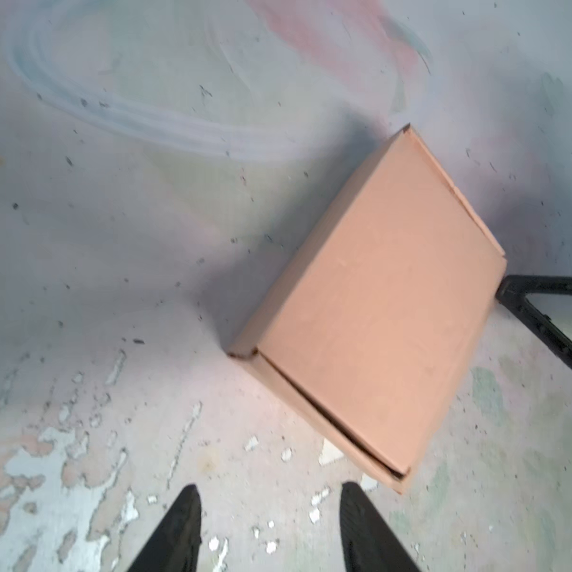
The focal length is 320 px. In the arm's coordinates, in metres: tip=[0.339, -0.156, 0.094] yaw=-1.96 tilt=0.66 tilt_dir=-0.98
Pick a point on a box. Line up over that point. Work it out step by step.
Box: at (358, 338)
Spot straight below the gripper: (200, 424)
Offset right in the image ≈ 0.069 m
Offset up in the image ≈ 0.042 m
Image right, in the arm's axes = (cos(yaw), sin(yaw)) = (cos(-1.96), sin(-1.96)) = (-0.379, -0.925)
Image up, in the arm's axes = (-sin(yaw), cos(yaw)) = (0.925, -0.379)
Move = offset right × image right + offset up × image up = 0.069 × (-0.379, -0.925) + 0.042 × (0.925, -0.379) = (0.013, -0.080) m
Goal = tip + move = (0.339, -0.156) + (0.013, -0.080) = (0.352, -0.236) m
Distance to move = √(0.013² + (-0.080)²) = 0.081 m
Lined up before the move (within 0.02 m)? 0.081 ≥ 0.02, so no
